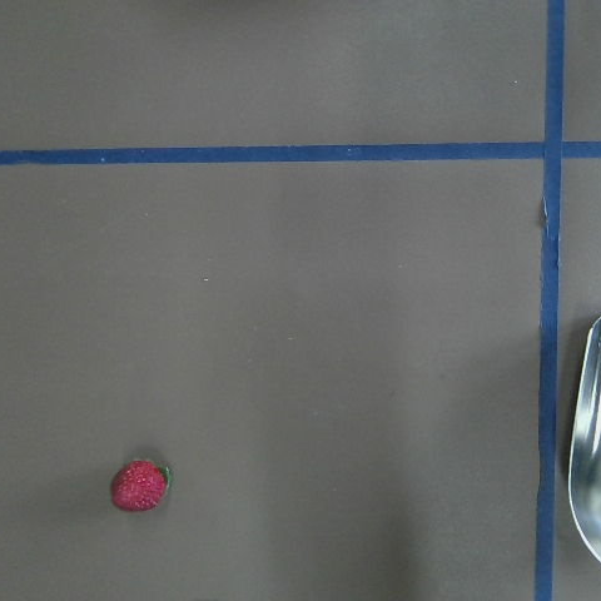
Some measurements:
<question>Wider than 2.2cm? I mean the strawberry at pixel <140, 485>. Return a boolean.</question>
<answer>True</answer>
